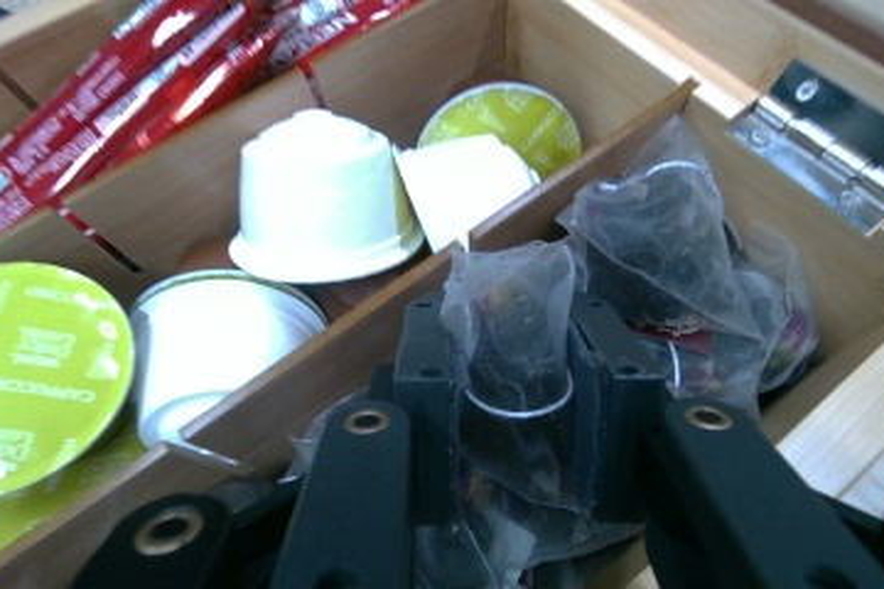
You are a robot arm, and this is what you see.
Query: To grasp the cup near (330, 229), what opening width is needed in centimeters?
Result: 4.2 cm.
